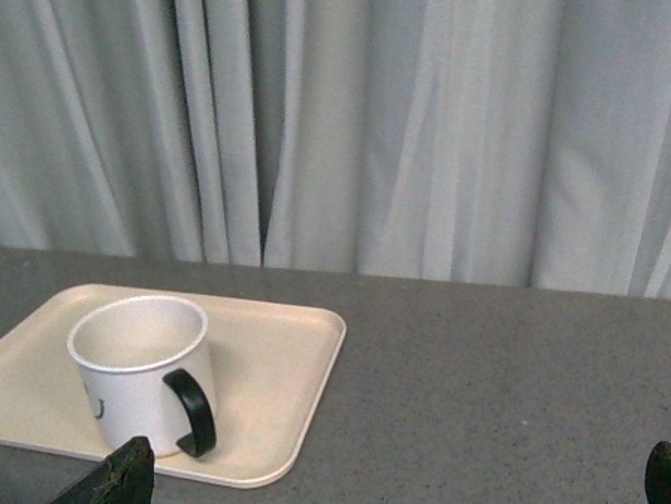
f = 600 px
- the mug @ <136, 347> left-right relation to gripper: left
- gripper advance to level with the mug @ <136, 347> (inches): 12.2
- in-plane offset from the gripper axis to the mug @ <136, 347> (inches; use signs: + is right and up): (-6.9, -6.9)
